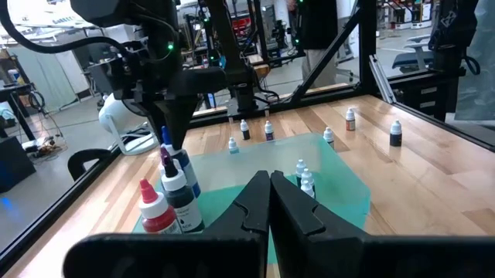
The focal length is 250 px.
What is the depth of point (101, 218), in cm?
42.7
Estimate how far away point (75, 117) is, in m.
4.455
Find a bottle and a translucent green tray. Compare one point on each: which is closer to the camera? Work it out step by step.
Bottle: at (160, 223), depth: about 25.0 cm
Translucent green tray: at (226, 170), depth: about 43.7 cm
Compare the depths: 25.0 < 43.7
Answer: bottle
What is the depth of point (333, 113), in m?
0.674
